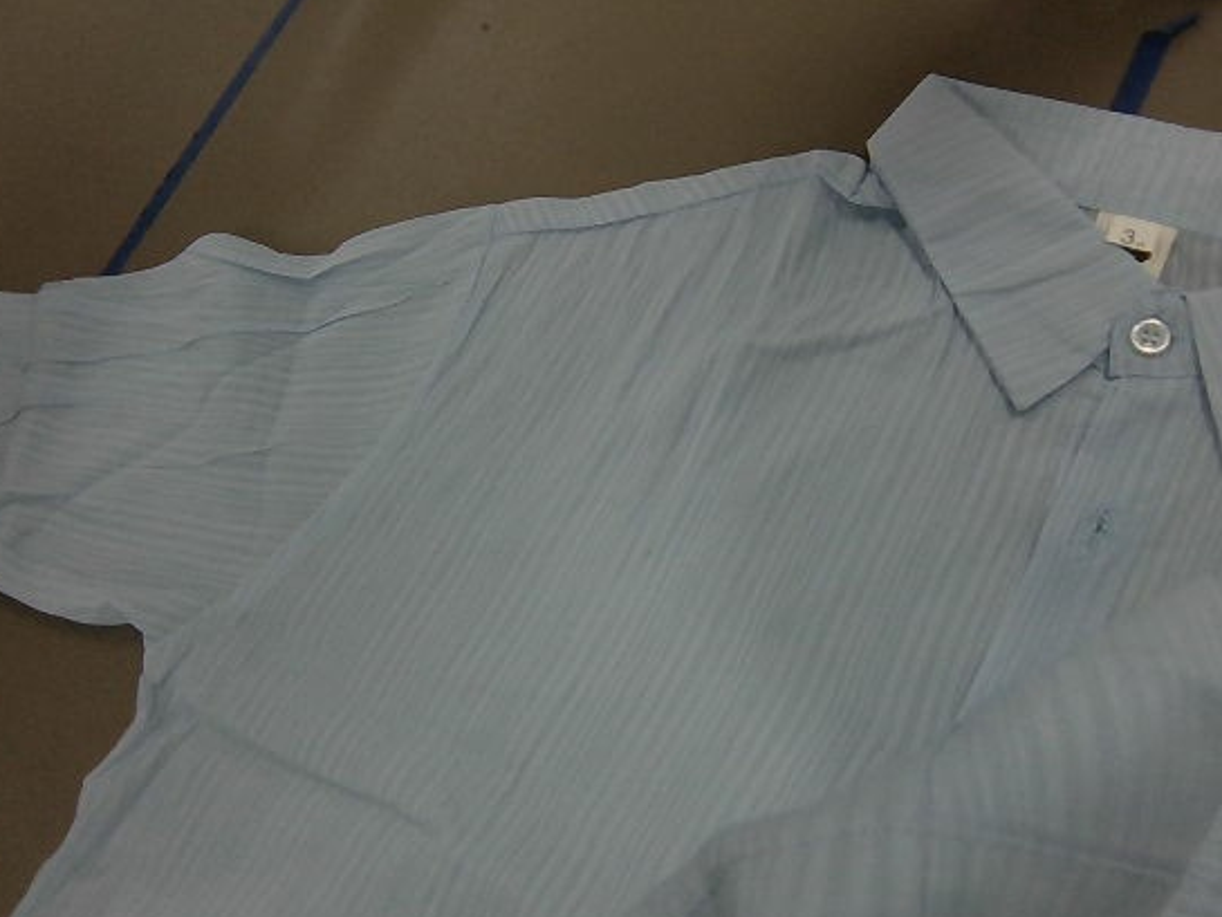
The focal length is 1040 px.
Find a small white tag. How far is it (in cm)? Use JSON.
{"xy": [1144, 238], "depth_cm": 34.7}
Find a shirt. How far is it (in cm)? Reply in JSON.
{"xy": [810, 563], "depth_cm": 34.1}
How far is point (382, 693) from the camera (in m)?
0.369
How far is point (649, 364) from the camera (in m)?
0.388
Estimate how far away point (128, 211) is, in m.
0.506
